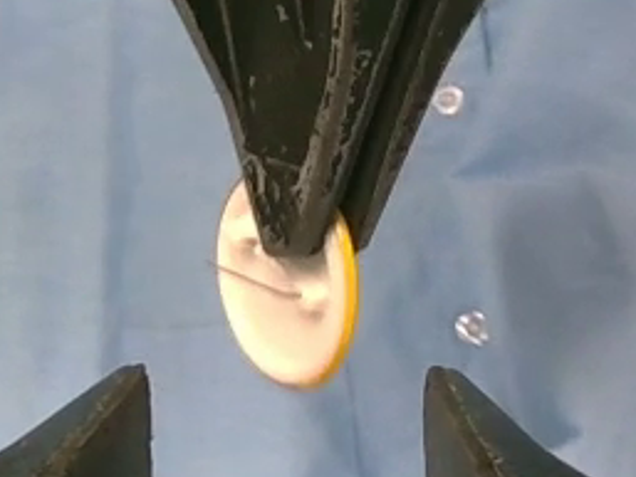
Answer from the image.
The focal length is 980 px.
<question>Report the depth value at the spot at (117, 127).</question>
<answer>386 millimeters</answer>
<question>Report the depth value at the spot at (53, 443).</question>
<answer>110 millimeters</answer>
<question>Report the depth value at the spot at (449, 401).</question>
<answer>126 millimeters</answer>
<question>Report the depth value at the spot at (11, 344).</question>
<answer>360 millimeters</answer>
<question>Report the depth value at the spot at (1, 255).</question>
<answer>376 millimeters</answer>
